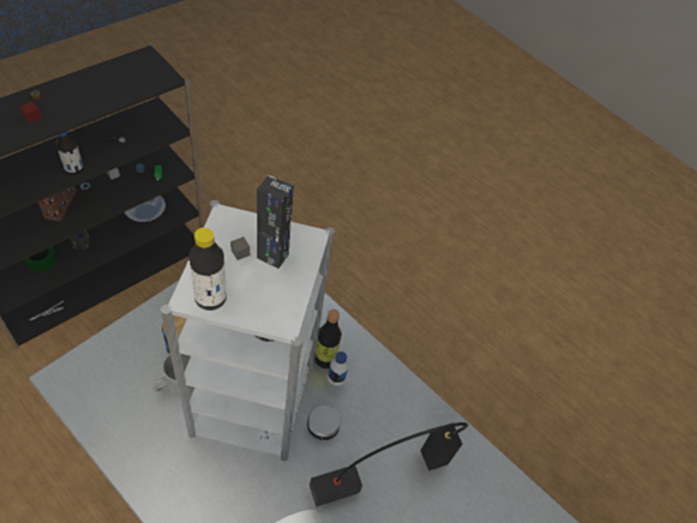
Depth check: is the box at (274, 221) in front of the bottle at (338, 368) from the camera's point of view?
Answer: Yes
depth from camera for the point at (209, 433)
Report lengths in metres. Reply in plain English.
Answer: The point at (209, 433) is at a depth of 1.58 meters.
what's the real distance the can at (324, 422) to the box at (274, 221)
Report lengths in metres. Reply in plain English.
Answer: The real-world distance between the can at (324, 422) and the box at (274, 221) is approximately 0.70 meters.
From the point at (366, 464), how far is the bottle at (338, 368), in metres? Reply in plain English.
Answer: Measured point to point, the point at (366, 464) and the bottle at (338, 368) are 0.25 meters apart.
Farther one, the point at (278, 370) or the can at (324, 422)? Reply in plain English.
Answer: Between the point at (278, 370) and the can at (324, 422), the more distant from the lens is the can at (324, 422).
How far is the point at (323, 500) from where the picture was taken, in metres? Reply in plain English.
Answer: The scene depth at the point at (323, 500) is 1.50 meters.
